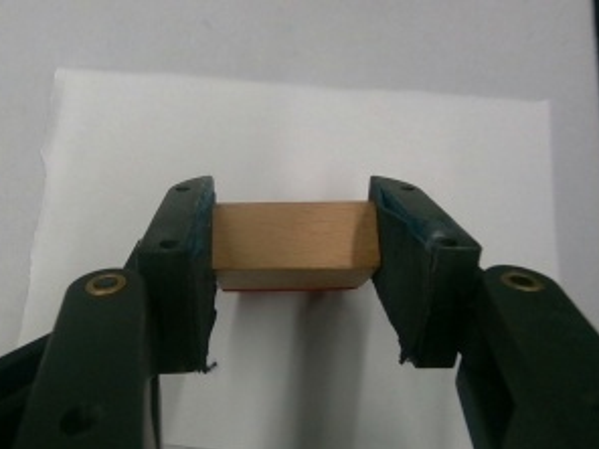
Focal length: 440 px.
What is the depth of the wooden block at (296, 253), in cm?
10.4
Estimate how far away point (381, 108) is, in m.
0.134
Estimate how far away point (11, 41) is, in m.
0.146
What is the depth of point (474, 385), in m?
0.073
